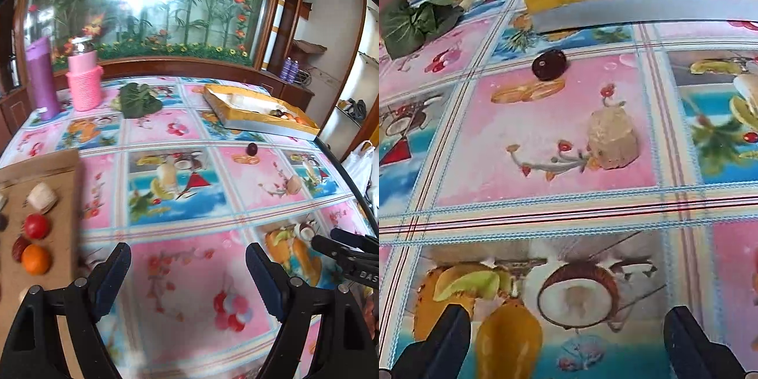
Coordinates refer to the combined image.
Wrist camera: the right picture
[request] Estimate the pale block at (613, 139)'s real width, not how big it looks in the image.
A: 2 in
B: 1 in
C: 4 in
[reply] B
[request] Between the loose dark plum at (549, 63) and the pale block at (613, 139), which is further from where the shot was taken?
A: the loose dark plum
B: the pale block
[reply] A
